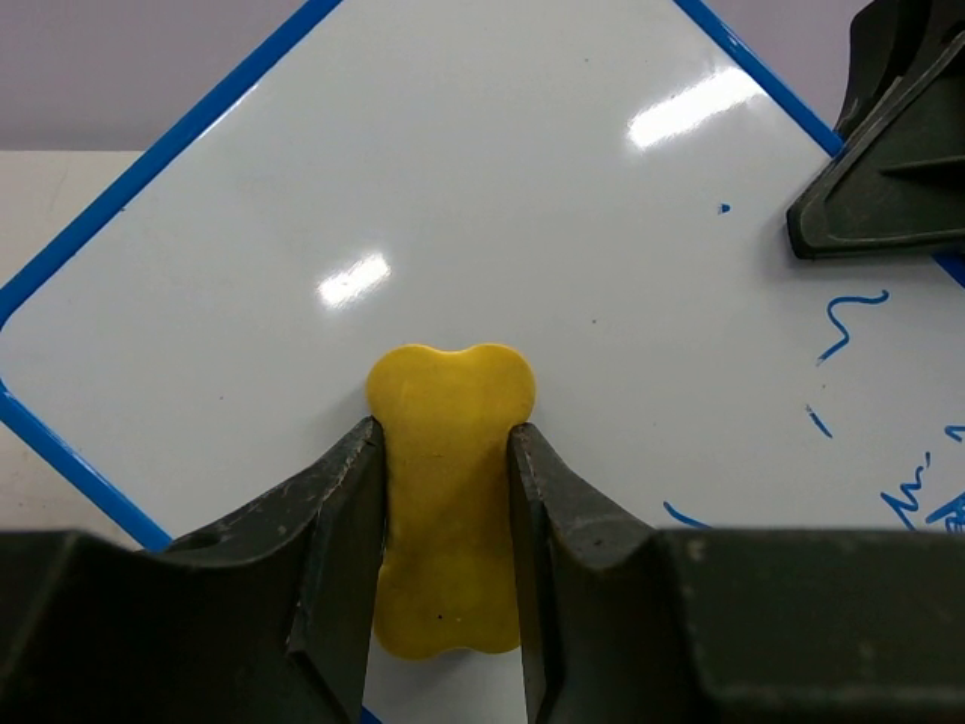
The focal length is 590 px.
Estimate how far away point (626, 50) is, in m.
0.166
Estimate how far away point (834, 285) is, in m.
0.168
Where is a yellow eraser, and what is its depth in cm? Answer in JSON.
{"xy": [454, 395], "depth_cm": 13.7}
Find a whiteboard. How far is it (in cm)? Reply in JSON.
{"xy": [498, 198], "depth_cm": 16.4}
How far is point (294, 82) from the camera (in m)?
0.162
